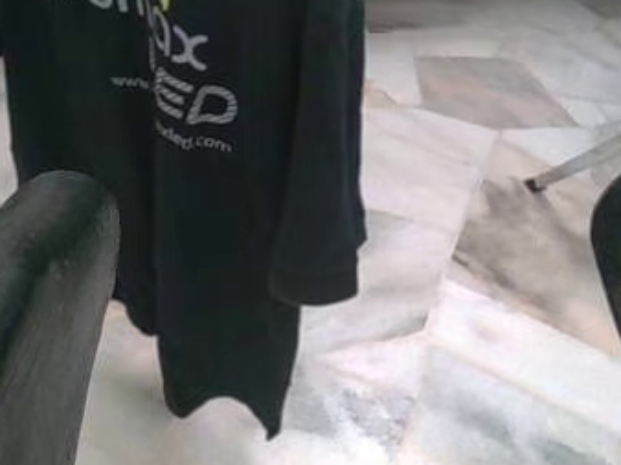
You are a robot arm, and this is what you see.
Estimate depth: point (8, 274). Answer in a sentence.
Along the camera's viewing axis, point (8, 274) is 72 mm out.
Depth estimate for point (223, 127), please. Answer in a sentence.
Point (223, 127) is at a depth of 465 mm.
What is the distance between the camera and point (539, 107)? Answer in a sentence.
The distance between the lens and point (539, 107) is 1387 mm.
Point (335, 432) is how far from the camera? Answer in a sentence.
From the lens, point (335, 432) is about 888 mm away.
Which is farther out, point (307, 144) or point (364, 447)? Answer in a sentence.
For point (307, 144) versus point (364, 447), the deeper object is point (364, 447).
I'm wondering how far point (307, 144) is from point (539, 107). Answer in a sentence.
The actual distance between point (539, 107) and point (307, 144) is close to 1094 mm.
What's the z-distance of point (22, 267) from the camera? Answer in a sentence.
The photo places point (22, 267) at a depth of 73 mm.
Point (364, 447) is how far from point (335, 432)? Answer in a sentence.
Going straight from point (335, 432) to point (364, 447) covers 38 mm.
